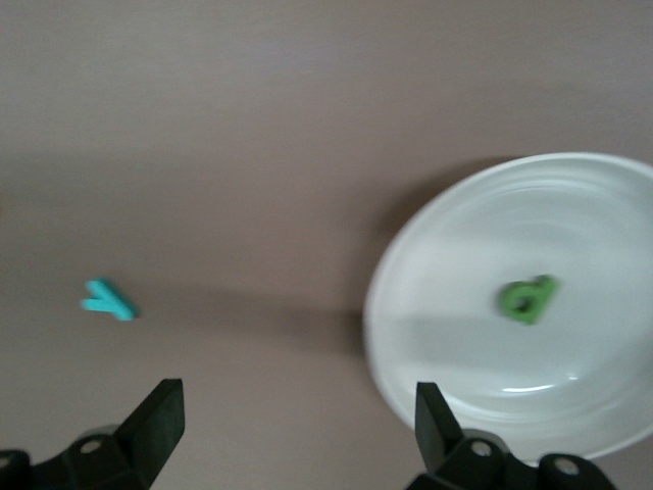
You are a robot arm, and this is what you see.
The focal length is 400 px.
Prompt: Does the point at x=357, y=379 lie farther from the camera than the point at x=481, y=189? (yes/no)
Response: yes

Prompt: Which of the point at x=133, y=188 or the point at x=567, y=466 is the shorter distance from the camera?
Response: the point at x=567, y=466

Prompt: Along the viewing direction, how far away is the point at x=532, y=216?
Response: around 0.225 m

Prompt: depth from camera for the point at x=598, y=390
Response: around 0.252 m

Prompt: Determine whether the point at x=419, y=158 is positioned at a distance of less than 0.4 m from the camera. (yes/no)
Response: yes

